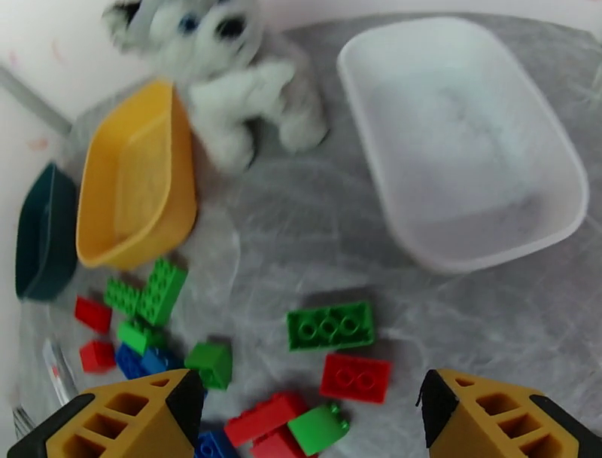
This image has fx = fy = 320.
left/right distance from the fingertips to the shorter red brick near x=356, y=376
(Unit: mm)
Right: 32mm.

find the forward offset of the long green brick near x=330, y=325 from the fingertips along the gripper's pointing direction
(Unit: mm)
About 116mm.

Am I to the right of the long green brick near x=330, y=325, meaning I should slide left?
No.

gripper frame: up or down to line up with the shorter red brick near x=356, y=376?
Down.

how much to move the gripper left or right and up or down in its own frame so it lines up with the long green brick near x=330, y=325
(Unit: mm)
Right: 14mm, then down: 84mm.

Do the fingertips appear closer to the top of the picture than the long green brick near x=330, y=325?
No.

